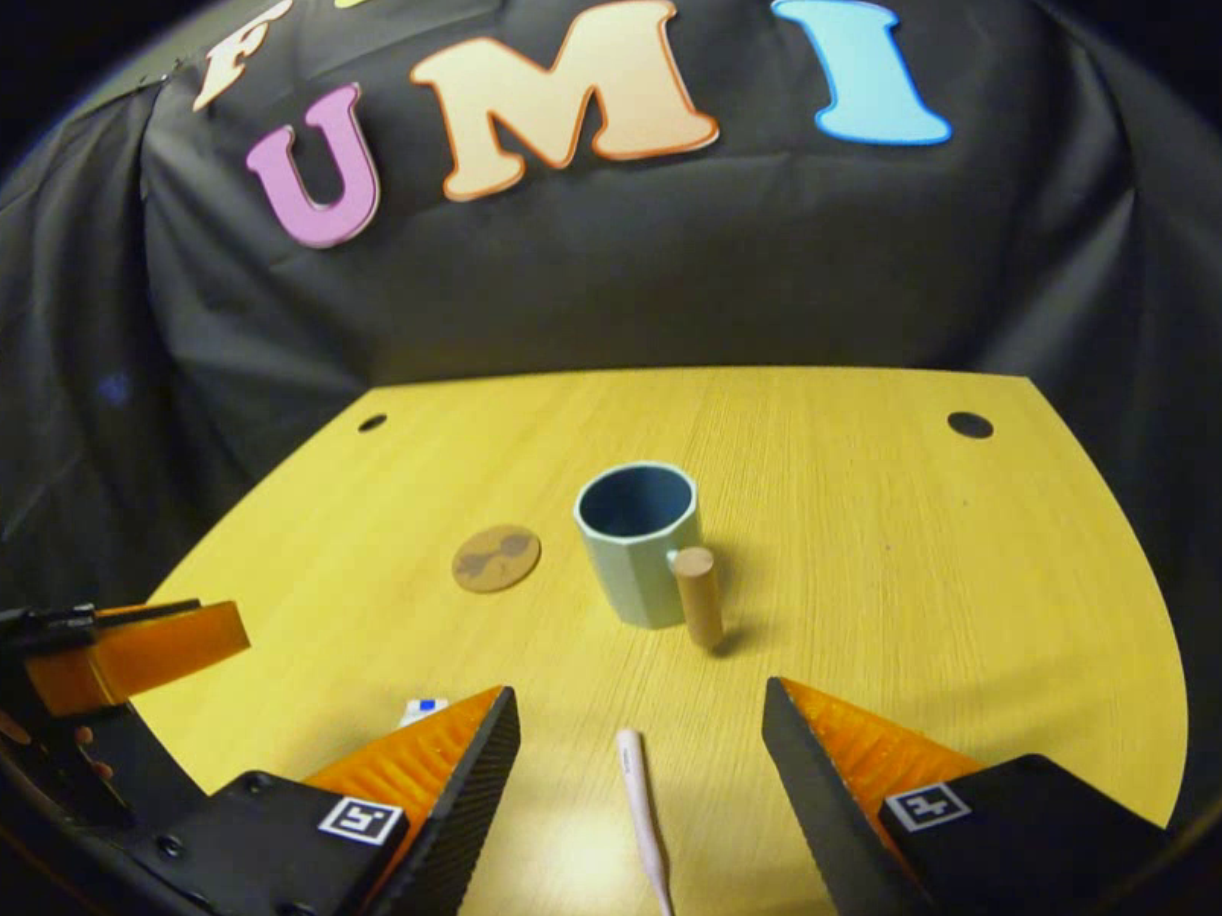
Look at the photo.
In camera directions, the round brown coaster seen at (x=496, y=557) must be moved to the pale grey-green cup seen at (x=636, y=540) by 118 mm to the right, 36 mm up and 140 mm back.
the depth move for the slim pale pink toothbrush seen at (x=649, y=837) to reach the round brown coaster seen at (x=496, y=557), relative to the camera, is farther
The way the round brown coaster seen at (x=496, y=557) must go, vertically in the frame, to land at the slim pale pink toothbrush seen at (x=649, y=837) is down.
